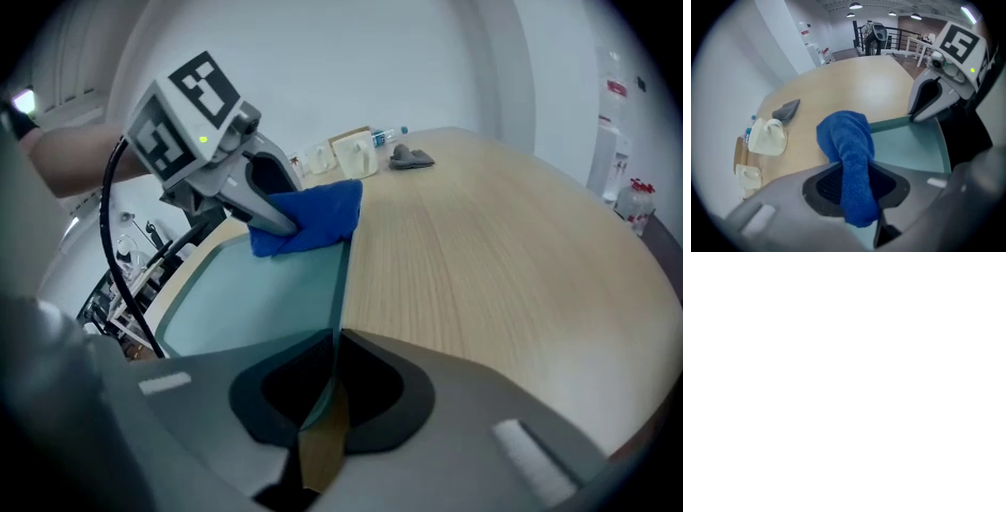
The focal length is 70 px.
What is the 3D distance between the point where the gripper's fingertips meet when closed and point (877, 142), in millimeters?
54

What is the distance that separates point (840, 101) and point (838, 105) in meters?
0.014

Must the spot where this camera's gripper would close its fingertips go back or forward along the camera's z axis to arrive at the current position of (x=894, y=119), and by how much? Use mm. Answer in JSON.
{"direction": "forward", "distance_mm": 29}

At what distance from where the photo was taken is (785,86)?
334mm

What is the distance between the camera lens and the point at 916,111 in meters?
0.124

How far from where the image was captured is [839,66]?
0.956 ft

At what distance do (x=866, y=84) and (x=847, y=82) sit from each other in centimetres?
6.3

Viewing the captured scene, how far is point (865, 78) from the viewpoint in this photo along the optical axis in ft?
0.732

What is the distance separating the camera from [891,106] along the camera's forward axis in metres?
0.167

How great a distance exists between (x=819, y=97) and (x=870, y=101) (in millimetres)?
160

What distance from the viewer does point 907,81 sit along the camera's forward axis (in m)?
0.193

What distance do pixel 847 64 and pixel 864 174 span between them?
1.319 feet

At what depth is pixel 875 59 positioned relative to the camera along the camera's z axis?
10.79 inches

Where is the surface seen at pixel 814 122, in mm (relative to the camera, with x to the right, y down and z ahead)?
(-94, -5, 184)

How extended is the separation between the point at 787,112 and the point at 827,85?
0.165 metres

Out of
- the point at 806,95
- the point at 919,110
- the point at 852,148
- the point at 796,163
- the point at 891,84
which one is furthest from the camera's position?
the point at 806,95

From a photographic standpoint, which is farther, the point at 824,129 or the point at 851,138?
the point at 824,129

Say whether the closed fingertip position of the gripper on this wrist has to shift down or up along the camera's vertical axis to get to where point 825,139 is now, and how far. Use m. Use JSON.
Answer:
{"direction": "up", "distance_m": 0.027}

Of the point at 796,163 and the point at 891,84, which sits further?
the point at 891,84

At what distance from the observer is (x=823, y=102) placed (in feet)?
0.684

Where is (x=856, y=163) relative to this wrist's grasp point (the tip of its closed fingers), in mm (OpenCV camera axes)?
(1, -1, -17)

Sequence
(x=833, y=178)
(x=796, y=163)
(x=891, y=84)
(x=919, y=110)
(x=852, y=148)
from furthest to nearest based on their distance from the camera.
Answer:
(x=891, y=84)
(x=796, y=163)
(x=919, y=110)
(x=852, y=148)
(x=833, y=178)

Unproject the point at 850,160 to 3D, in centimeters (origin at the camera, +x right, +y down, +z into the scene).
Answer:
(0.0, 4.9, 9.5)

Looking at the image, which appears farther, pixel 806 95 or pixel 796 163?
pixel 806 95

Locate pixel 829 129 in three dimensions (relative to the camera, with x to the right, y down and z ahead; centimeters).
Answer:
(-3.6, 0.9, 12.3)

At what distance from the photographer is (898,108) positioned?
0.531 feet

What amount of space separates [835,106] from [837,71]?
0.645ft
